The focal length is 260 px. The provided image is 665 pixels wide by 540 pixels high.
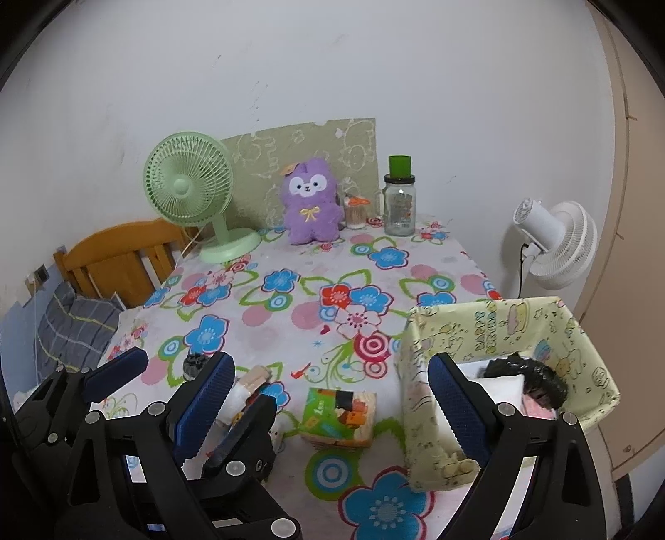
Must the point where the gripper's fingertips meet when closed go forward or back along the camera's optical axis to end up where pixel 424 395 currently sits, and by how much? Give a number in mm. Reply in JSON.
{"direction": "forward", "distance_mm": 27}

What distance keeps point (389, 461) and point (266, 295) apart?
0.33 meters

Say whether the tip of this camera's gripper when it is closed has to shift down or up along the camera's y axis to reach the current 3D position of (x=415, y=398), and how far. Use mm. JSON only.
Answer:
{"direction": "down", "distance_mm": 49}

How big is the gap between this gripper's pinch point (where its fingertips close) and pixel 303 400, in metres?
0.17

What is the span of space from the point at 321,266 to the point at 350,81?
0.48 metres

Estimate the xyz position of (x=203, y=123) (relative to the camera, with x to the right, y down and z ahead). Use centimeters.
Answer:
(-34.9, -44.4, 54.1)

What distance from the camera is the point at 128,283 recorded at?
799 mm

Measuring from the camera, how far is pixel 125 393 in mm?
271

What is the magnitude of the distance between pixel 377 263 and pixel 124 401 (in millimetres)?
510

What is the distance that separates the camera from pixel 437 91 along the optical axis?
0.49m

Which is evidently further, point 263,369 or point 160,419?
point 263,369

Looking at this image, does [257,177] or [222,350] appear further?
[257,177]

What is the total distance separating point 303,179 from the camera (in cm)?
57.9

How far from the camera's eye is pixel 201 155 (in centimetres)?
40.8

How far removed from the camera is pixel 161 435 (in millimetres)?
55

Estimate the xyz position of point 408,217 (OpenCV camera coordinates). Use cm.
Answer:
(17.7, -15.4, 55.0)

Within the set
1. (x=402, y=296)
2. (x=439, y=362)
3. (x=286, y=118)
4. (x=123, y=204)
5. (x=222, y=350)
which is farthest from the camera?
(x=123, y=204)

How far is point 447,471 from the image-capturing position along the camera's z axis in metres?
0.11

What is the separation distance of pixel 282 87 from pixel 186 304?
22.34 inches

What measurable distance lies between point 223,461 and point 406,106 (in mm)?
732

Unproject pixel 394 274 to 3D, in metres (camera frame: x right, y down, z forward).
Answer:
(0.116, -0.019, 0.455)

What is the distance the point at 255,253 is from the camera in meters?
0.59

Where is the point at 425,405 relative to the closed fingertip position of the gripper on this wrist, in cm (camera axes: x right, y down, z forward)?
(6.3, 4.5, 2.2)

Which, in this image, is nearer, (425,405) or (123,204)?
(425,405)

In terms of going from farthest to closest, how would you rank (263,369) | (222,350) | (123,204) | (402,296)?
(123,204), (402,296), (222,350), (263,369)

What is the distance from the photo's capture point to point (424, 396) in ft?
0.51

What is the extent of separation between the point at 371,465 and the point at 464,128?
2.516 ft
